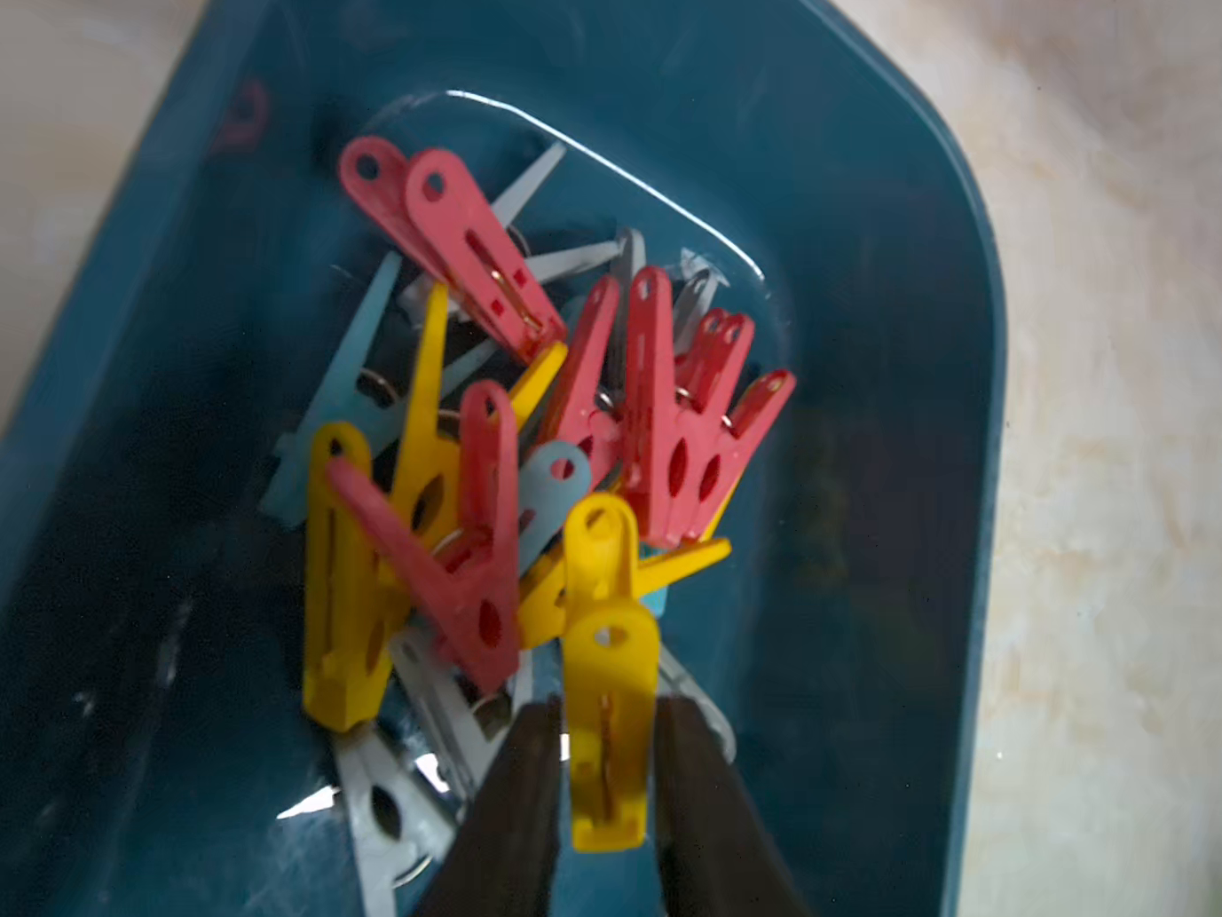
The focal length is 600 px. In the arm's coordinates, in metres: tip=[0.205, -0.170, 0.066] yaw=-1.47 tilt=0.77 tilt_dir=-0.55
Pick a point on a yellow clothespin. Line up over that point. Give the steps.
Yellow clothespin: pixel (609, 645)
Where the gripper would land: (604, 731)
Offset right in the picture ~ -0.001 m
Offset up in the picture ~ 0.013 m
Picture right, in the arm's axes = (cos(yaw), sin(yaw)) = (cos(-1.47), sin(-1.47)) = (0.101, -0.995)
Picture up, in the arm's axes = (-sin(yaw), cos(yaw)) = (0.995, 0.101)
Move = offset right * picture right + offset up * picture up = -0.001 * (0.101, -0.995) + 0.013 * (0.995, 0.101) = (0.013, 0.002) m
Target = tip + move = (0.205, -0.170) + (0.013, 0.002) = (0.218, -0.168) m
Distance to move = sqrt(0.013**2 + 0.002**2) = 0.013 m
Already lined up (within 0.02 m)? 0.013 < 0.02, so yes
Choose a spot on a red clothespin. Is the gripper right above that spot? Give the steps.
Red clothespin: pixel (686, 446)
Where the gripper would land: (604, 731)
Offset right in the picture ~ 0.030 m
Offset up in the picture ~ 0.043 m
Picture right, in the arm's axes = (cos(yaw), sin(yaw)) = (cos(-1.47), sin(-1.47)) = (0.101, -0.995)
Picture up, in the arm's axes = (-sin(yaw), cos(yaw)) = (0.995, 0.101)
Move = offset right * picture right + offset up * picture up = 0.030 * (0.101, -0.995) + 0.043 * (0.995, 0.101) = (0.046, -0.026) m
Target = tip + move = (0.205, -0.170) + (0.046, -0.026) = (0.251, -0.196) m
Distance to move = sqrt(0.046**2 + (-0.026)**2) = 0.053 m
Lined up (within 0.02 m)? 0.053 >= 0.02, so no
